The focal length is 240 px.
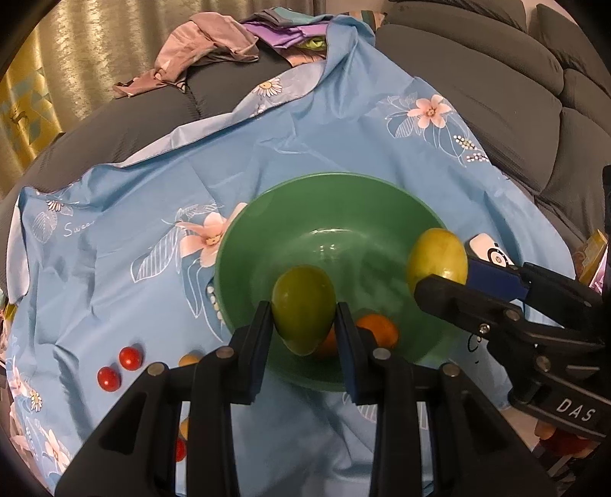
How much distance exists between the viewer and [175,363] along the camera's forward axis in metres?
0.201

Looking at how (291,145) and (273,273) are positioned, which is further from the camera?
(291,145)

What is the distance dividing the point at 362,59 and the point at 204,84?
428 millimetres

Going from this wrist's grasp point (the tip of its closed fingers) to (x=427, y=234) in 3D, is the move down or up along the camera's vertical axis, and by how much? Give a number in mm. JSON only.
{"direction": "up", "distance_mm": 43}

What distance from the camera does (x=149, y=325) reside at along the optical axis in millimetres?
224

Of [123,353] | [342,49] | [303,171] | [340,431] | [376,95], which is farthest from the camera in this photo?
[376,95]

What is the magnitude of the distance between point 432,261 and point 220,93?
56.7cm

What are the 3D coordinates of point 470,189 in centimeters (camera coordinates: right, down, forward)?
(29.6, -10.8, 33.6)

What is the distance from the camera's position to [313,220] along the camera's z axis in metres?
0.268

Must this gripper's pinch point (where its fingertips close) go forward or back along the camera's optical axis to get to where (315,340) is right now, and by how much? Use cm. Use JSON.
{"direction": "back", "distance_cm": 2.4}

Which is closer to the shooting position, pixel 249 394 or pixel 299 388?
pixel 249 394

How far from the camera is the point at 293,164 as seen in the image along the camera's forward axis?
0.389 meters

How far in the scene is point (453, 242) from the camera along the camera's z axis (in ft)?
0.341

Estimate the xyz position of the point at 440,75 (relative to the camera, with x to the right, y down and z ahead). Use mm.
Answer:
(375, -486, 434)

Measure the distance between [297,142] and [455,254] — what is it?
408 mm

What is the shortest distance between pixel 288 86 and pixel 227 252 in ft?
1.517

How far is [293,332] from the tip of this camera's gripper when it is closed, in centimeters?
2.8

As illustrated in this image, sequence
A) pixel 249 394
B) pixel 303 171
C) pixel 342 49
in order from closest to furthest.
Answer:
pixel 249 394
pixel 303 171
pixel 342 49

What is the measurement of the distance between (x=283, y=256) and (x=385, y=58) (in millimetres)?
633

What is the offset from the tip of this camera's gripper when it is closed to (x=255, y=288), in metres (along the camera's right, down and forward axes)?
(-0.051, 0.004, 0.100)

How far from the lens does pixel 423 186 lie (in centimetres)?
35.8

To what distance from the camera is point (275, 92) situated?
1.472 feet

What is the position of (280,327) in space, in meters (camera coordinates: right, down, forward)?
(-0.012, 0.036, 0.106)

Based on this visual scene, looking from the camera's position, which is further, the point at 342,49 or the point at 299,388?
the point at 342,49

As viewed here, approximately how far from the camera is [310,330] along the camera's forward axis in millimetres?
103

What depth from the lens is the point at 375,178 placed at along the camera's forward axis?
23.2cm

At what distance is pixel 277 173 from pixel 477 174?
0.397 m
